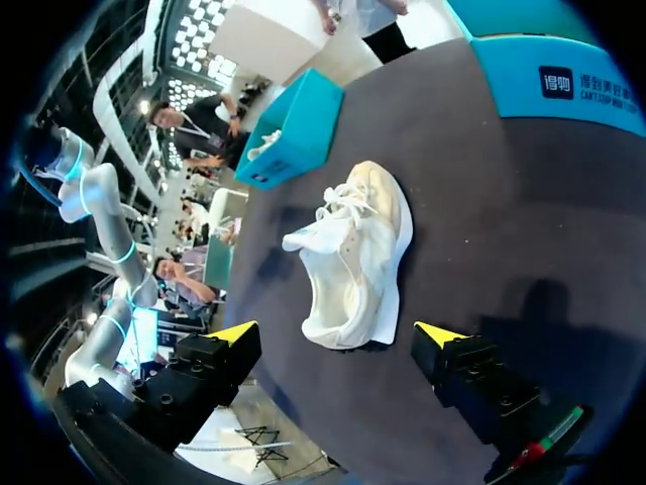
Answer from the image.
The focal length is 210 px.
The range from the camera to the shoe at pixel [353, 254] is 23.3 centimeters.
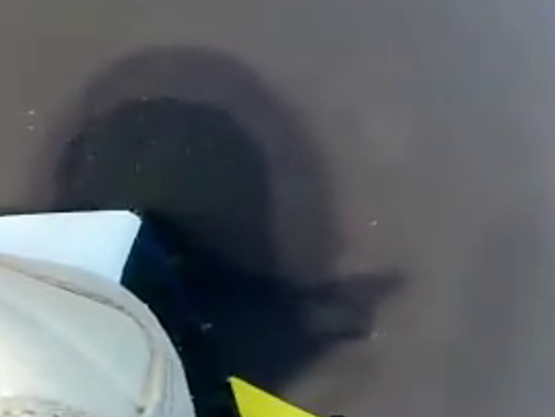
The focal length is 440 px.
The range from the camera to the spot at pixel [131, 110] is 13.0 centimeters.
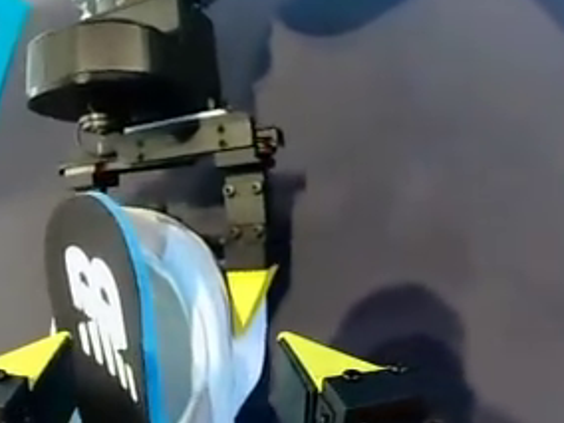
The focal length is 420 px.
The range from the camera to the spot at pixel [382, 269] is 23.6 centimeters.
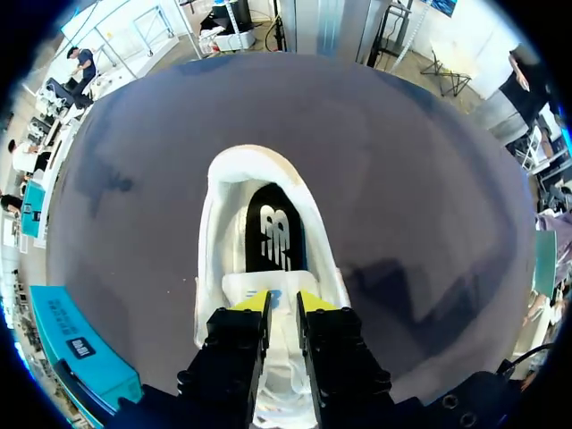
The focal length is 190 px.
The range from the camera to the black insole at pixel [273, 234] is 15.5 centimeters.
